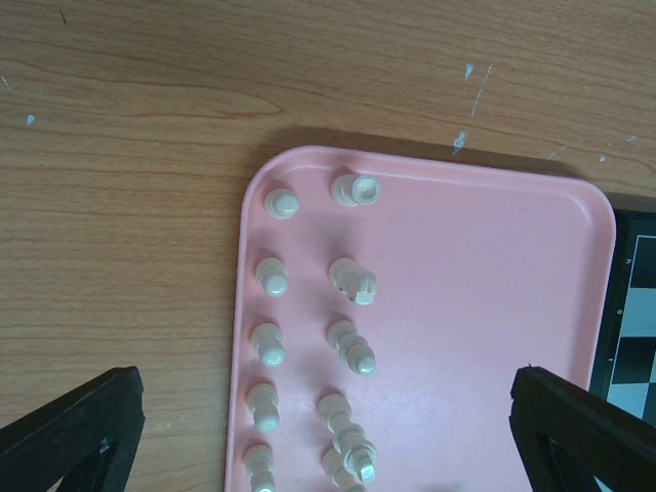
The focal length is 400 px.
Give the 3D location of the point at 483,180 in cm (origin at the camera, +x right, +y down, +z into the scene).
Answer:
(8.8, -3.7, 22.1)

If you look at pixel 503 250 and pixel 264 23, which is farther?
pixel 503 250

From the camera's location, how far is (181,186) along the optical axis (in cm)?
18.9

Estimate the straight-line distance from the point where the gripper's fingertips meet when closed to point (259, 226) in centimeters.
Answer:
11.7

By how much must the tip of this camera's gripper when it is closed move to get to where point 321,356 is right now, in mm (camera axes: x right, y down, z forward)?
(-2, 24, 120)

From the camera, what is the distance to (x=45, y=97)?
170 millimetres

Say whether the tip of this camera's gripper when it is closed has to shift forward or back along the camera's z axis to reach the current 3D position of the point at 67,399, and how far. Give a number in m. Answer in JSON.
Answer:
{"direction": "back", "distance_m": 0.022}

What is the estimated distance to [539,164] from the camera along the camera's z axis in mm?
234

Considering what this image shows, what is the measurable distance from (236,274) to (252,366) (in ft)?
0.161

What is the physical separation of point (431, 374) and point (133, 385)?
18.3cm

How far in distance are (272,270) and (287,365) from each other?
0.190ft

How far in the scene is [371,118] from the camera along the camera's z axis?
20.6 centimetres

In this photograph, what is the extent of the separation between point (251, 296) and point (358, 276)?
0.190 feet

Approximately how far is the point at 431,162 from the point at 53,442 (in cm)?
18.7

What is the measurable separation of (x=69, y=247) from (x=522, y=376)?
187mm

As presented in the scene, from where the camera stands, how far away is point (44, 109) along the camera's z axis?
0.171 m

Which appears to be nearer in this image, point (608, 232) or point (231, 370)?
point (231, 370)

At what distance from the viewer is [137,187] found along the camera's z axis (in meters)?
0.184

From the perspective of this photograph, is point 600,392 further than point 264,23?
Yes

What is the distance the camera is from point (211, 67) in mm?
184

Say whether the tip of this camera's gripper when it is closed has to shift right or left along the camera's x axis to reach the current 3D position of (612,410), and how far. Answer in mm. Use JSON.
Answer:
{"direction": "right", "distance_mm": 50}

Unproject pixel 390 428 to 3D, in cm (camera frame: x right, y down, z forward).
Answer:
(3.8, 10.5, 23.2)

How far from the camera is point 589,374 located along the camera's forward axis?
0.818 feet

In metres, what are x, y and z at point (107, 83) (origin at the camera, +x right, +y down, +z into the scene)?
(-0.096, -0.073, 0.175)

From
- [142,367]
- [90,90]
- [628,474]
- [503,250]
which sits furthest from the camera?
[503,250]

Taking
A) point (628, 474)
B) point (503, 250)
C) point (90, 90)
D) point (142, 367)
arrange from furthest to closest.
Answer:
point (503, 250) → point (142, 367) → point (90, 90) → point (628, 474)

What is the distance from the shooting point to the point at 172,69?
18.1cm
